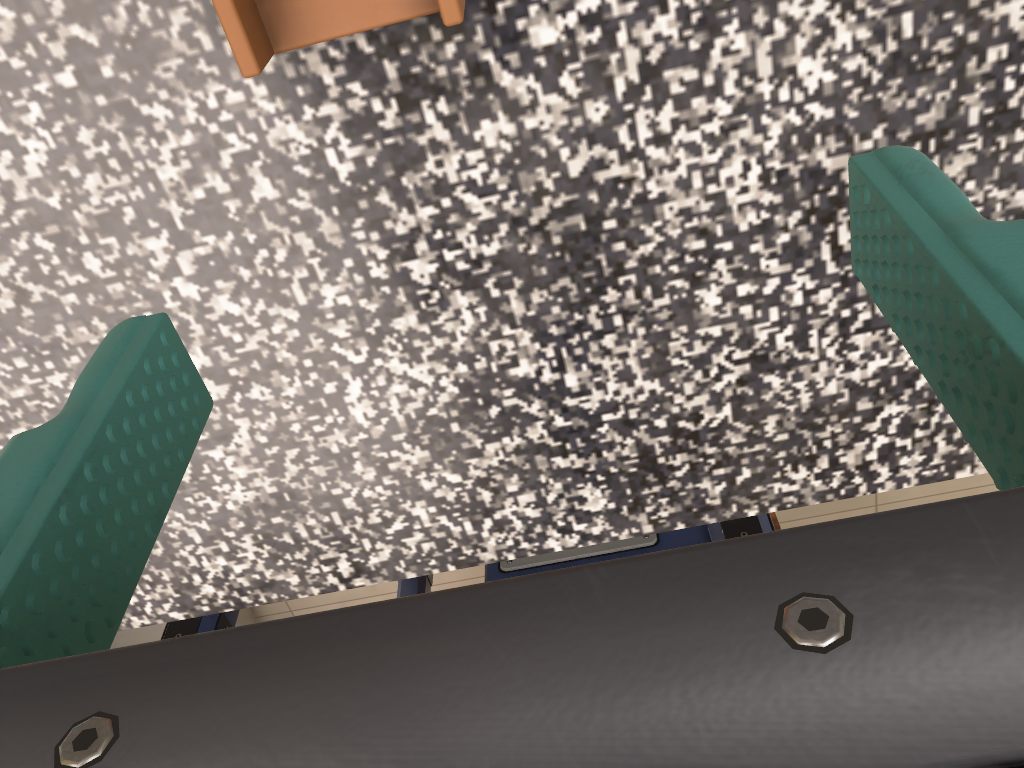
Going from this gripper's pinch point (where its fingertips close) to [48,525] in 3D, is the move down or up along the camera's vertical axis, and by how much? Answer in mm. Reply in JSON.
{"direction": "down", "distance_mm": 33}

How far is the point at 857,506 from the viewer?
178.3 cm

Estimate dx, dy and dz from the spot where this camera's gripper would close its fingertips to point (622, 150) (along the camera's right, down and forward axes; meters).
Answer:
(0.051, -0.090, 0.263)

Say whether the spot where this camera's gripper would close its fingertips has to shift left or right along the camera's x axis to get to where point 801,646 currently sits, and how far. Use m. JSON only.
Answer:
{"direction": "right", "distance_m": 0.019}

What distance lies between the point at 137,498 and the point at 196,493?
419 millimetres

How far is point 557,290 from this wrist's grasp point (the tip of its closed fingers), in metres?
0.306

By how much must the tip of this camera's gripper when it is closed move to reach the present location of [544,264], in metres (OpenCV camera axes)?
(0.017, -0.042, 0.296)

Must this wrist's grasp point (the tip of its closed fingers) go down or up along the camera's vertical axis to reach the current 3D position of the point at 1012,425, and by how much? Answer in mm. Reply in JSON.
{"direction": "down", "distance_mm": 20}

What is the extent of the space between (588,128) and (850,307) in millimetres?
166

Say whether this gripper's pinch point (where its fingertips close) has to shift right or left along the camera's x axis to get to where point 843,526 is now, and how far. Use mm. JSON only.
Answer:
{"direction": "right", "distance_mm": 24}

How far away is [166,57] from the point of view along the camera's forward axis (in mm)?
388

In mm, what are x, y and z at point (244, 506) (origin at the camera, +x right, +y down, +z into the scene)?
(-155, 71, 535)

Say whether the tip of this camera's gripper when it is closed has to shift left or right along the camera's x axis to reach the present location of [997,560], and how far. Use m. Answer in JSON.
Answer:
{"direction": "right", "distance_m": 0.032}

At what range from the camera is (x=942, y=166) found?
0.422 meters

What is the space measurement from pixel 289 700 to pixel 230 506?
49.7cm

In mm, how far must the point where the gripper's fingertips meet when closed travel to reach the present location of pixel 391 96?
275

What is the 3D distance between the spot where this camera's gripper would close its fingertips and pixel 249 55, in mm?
252

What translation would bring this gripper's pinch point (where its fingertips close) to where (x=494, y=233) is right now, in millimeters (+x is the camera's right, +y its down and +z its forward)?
(-7, -56, 286)

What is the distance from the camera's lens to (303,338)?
1.540 ft

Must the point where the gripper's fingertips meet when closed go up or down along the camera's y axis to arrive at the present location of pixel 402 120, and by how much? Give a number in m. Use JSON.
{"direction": "up", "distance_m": 0.100}
